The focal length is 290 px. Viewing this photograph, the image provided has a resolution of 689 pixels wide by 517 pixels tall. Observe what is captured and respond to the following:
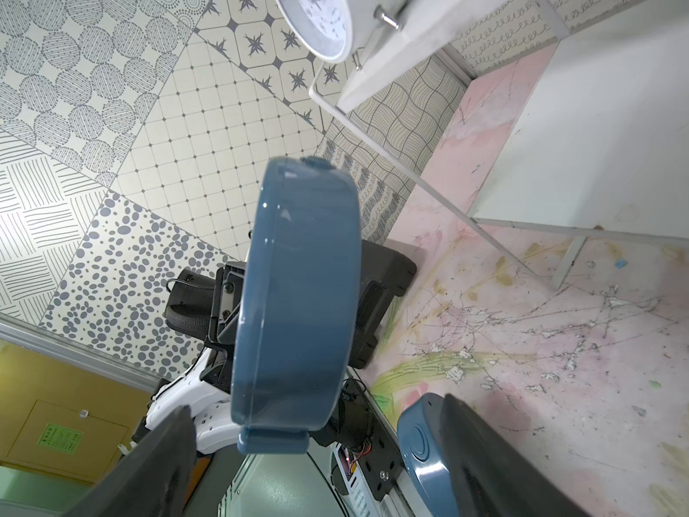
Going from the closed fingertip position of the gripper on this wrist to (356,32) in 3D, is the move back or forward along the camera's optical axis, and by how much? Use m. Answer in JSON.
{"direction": "forward", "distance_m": 0.070}

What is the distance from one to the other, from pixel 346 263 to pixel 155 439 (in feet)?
0.243

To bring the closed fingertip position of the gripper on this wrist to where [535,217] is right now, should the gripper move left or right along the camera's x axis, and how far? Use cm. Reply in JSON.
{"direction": "right", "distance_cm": 16.1}

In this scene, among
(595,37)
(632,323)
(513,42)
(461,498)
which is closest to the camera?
(461,498)

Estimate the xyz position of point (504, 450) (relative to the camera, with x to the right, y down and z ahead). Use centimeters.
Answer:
(3.8, 4.4, 7.6)

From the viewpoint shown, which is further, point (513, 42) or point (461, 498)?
point (513, 42)

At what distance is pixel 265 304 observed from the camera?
0.097 m

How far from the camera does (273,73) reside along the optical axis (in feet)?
2.059

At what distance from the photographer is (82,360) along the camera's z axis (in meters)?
0.583

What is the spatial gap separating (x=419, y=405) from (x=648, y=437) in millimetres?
179

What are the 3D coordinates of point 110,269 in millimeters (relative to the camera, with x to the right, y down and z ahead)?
(-513, 22, 581)

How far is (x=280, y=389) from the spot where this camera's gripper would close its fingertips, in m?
0.017

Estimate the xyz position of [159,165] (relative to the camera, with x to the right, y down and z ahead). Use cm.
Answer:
(-39.7, -18.5, 57.6)

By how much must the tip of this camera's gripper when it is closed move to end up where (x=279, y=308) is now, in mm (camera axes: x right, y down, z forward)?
(-13, -33, 2)

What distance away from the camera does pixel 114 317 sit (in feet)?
1.981

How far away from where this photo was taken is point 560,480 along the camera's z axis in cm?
29.8

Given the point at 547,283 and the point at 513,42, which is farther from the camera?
the point at 513,42

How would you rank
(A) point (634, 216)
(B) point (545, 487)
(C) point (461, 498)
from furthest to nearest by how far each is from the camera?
(A) point (634, 216)
(C) point (461, 498)
(B) point (545, 487)

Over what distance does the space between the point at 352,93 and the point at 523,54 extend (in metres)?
0.654

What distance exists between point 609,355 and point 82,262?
0.856 metres

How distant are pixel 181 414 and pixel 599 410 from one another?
1.211 ft

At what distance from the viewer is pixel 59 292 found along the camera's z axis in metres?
0.556

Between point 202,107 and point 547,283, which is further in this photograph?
point 202,107

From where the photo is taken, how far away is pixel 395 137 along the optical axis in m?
0.766

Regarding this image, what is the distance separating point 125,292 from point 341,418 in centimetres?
52.7

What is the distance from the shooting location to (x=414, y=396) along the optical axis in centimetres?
46.9

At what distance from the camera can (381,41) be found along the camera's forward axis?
19.8 centimetres
